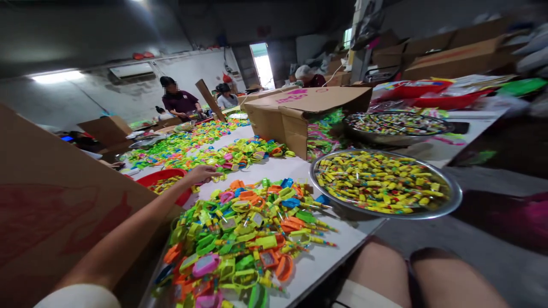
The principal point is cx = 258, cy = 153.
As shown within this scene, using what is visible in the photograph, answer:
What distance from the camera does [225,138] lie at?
1.27m

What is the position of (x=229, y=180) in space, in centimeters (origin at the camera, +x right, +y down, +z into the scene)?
(-15.1, 18.4, 68.6)

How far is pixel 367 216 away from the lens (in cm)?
38.1

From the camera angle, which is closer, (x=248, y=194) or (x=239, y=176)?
(x=248, y=194)

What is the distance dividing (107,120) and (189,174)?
2.48m

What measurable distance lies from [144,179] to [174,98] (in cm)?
177.7

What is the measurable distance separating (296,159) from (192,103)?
2123mm

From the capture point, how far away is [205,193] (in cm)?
63.9

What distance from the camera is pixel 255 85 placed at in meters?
4.32

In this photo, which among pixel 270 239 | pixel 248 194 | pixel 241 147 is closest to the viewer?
pixel 270 239

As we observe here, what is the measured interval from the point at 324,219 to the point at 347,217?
65 millimetres

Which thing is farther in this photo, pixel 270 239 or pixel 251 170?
pixel 251 170

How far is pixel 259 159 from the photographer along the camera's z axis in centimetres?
75.8

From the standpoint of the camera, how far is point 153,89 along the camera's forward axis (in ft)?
11.25

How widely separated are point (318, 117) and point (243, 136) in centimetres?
68.8

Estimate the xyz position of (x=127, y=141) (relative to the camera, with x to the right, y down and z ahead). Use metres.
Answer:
(-1.974, -0.245, 2.000)

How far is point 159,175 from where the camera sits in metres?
0.72

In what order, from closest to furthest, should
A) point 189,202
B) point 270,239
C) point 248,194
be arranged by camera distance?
point 270,239, point 248,194, point 189,202

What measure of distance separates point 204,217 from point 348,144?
2.413 feet

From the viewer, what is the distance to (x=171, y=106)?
2.00 metres

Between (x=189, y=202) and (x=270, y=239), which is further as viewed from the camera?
(x=189, y=202)

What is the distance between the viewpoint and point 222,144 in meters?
1.14

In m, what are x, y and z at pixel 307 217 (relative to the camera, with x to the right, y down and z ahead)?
(0.140, 0.244, 0.388)
